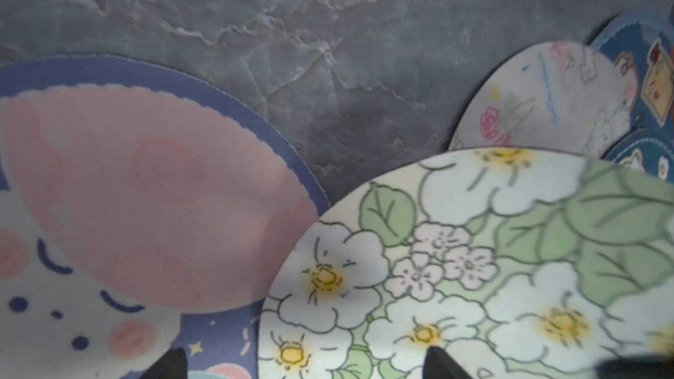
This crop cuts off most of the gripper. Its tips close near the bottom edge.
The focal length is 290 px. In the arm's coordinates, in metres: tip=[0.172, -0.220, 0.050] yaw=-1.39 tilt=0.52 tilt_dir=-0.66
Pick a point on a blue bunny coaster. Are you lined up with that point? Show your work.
Blue bunny coaster: at (15, 282)
Where the gripper would land: (271, 323)
Gap right in the image ≈ -0.086 m
Gap up in the image ≈ 0.025 m
Image right, in the arm's axes = (cos(yaw), sin(yaw)) = (cos(-1.39), sin(-1.39)) = (0.180, -0.984)
Image up, in the arm's axes = (-sin(yaw), cos(yaw)) = (0.984, 0.180)
Move = gap right × image right + gap up × image up = -0.086 × (0.180, -0.984) + 0.025 × (0.984, 0.180) = (0.009, 0.089) m
Target = tip + move = (0.172, -0.220) + (0.009, 0.089) = (0.181, -0.131) m
Distance to move = √(0.009² + 0.089²) = 0.089 m
Lined up (within 0.02 m)? 0.089 ≥ 0.02, so no
